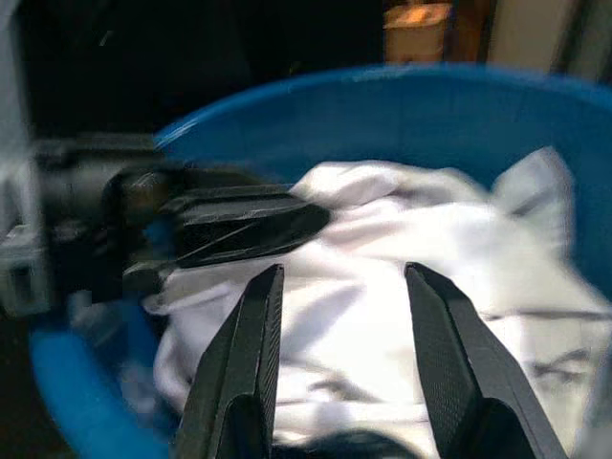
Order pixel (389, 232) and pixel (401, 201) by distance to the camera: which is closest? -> Pixel (389, 232) is nearer the lens.
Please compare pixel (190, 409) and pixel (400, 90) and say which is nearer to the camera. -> Pixel (190, 409) is closer to the camera.
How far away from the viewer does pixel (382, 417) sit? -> Pixel (382, 417) sits about 0.163 m away.
